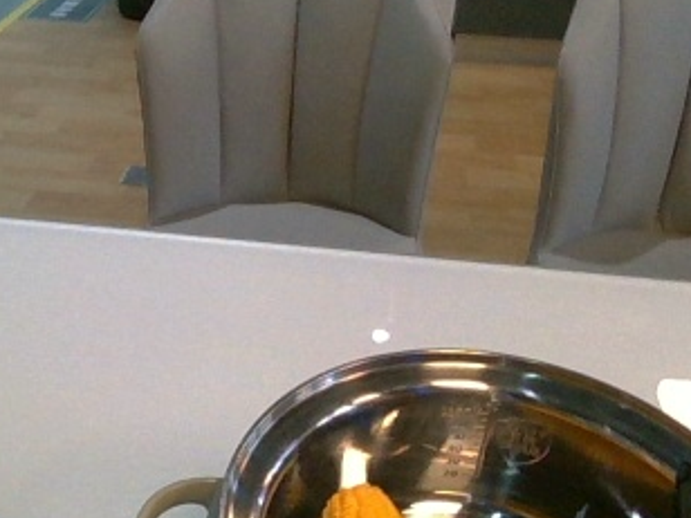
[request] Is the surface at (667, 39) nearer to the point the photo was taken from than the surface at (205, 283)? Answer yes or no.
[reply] No.
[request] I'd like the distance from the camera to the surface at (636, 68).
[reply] 138 centimetres.
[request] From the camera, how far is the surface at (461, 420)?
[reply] 46 centimetres.
